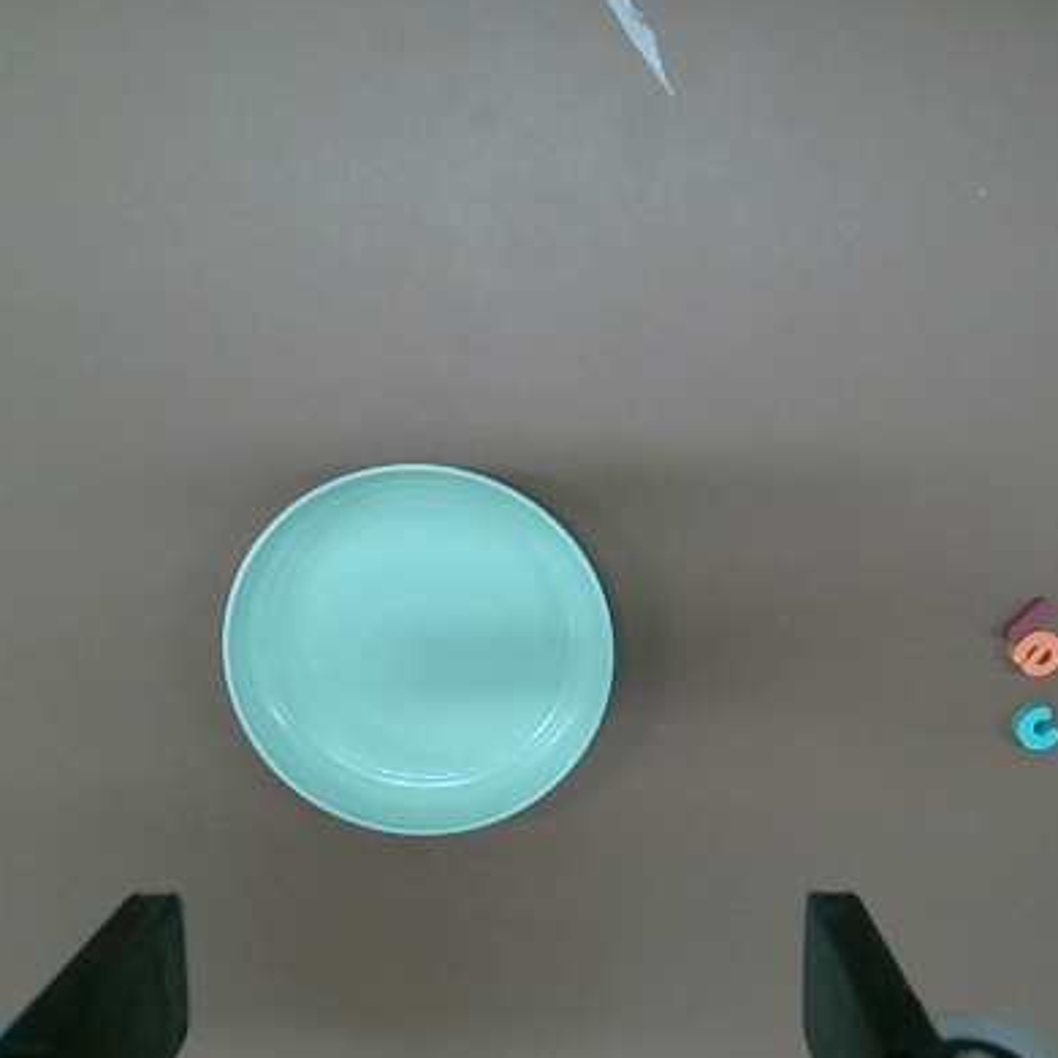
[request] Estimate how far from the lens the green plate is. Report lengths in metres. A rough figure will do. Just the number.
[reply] 0.55
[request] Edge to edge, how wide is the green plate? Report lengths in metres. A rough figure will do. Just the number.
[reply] 0.20
